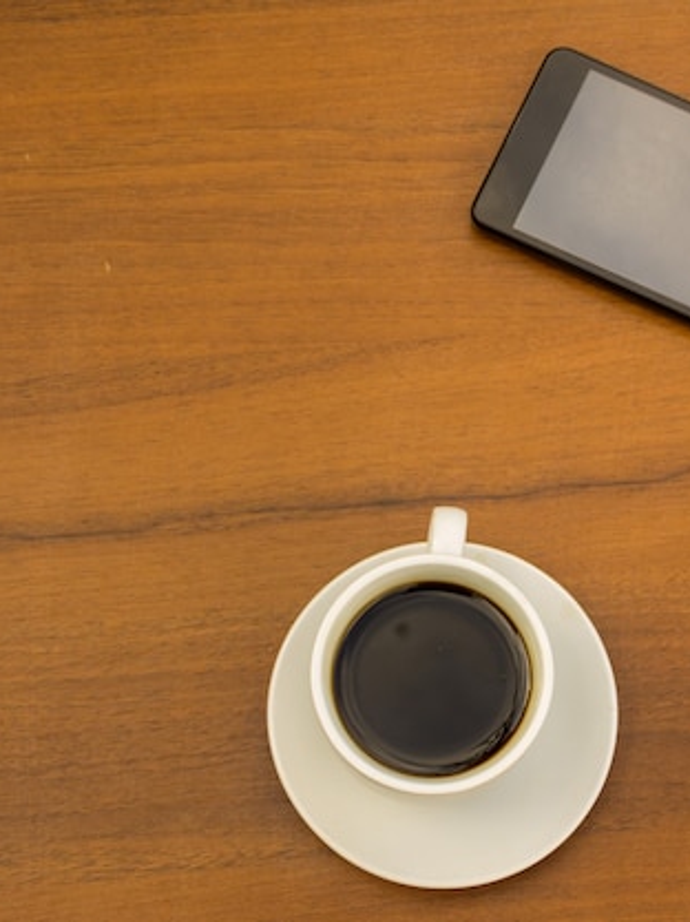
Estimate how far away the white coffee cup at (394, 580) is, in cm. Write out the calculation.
Endpoints: (338, 753), (522, 592)
Real span ≈ 8.7 cm
Span in the image = √((522 - 338)² + (753 - 592)²) = 244 px
Focal length ≈ 1350 px
Depth = focal length · real span / span in the image = 1350 · 8.7 / 244 = 48.1 cm
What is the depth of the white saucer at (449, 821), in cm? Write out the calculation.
Endpoints: (267, 714), (618, 714)
Real span ≈ 12.8 cm
Span in the image = 618 - 267 = 351 px
Depth = focal length · real span / span in the image = 1350 · 12.8 / 351 = 49.2 cm
